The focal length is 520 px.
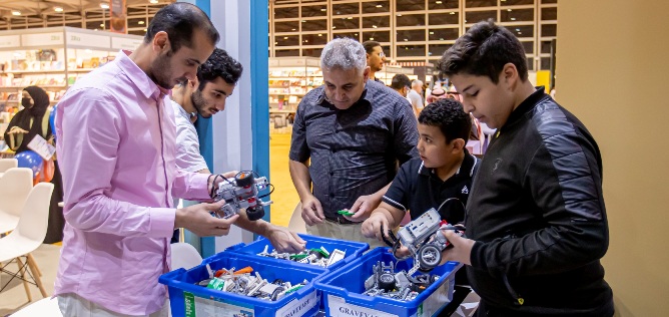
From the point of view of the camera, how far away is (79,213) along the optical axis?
1421 millimetres

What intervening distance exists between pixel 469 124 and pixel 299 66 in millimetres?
17297

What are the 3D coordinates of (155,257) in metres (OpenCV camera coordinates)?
(-0.56, 0.31, 1.65)

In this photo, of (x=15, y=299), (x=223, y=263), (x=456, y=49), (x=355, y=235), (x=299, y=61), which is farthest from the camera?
(x=299, y=61)

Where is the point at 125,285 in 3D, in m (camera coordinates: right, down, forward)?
(-0.62, 0.38, 1.56)

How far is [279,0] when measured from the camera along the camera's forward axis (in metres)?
21.1

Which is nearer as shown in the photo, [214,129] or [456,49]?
[456,49]

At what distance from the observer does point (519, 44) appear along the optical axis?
137 centimetres

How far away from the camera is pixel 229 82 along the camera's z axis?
2.33 metres

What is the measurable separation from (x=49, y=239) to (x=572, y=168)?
244 inches

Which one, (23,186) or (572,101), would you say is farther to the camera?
(23,186)

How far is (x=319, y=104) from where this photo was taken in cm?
265

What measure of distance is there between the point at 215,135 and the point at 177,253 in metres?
0.63

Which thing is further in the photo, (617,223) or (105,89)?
(617,223)

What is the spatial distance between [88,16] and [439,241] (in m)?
23.7

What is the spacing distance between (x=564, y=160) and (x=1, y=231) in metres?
4.57

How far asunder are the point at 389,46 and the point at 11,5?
14447 mm

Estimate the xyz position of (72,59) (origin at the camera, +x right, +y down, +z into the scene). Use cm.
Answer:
(-456, -172, 914)

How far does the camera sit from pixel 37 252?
226 inches

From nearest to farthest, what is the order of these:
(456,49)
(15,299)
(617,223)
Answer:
(456,49)
(617,223)
(15,299)

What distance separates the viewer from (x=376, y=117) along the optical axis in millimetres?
2480

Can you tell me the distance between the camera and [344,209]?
2545 mm

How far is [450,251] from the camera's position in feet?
4.51
